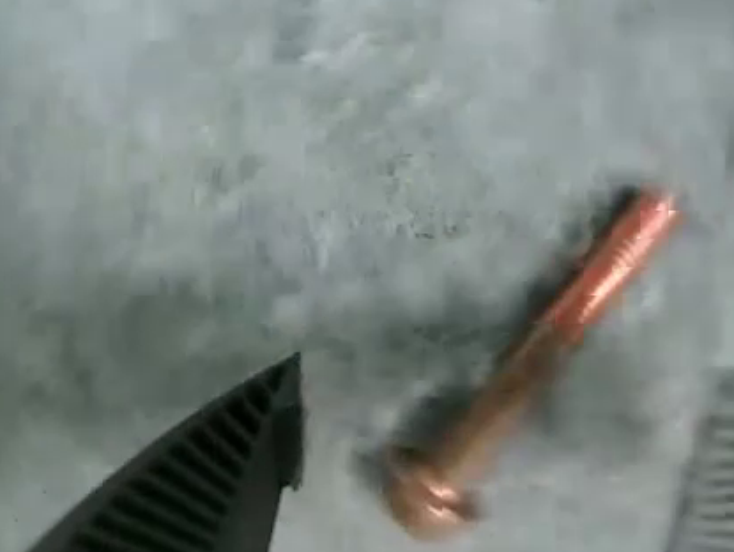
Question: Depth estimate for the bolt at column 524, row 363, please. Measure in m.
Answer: 0.154 m

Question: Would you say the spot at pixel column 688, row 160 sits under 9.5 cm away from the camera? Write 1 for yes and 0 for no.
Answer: 0

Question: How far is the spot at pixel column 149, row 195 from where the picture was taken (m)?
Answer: 0.169 m

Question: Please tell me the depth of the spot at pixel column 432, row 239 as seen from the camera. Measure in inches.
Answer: 6.2 in

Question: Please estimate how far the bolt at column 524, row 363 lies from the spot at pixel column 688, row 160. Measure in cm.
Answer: 4.7 cm

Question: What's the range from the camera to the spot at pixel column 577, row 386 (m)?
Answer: 0.157 m

